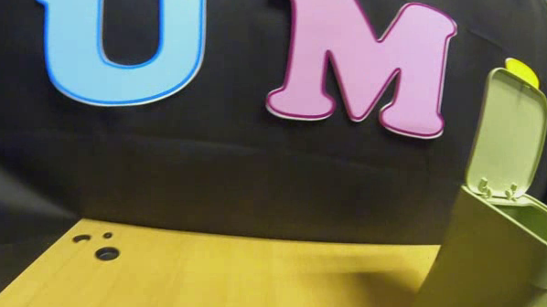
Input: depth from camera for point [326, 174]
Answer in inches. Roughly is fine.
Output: 22
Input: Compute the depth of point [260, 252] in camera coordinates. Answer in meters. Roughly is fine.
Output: 0.61
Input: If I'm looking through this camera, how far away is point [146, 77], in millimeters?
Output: 450
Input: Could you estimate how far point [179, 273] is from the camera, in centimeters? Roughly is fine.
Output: 48
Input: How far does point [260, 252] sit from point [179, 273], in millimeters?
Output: 191
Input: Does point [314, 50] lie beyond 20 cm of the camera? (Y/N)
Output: Y
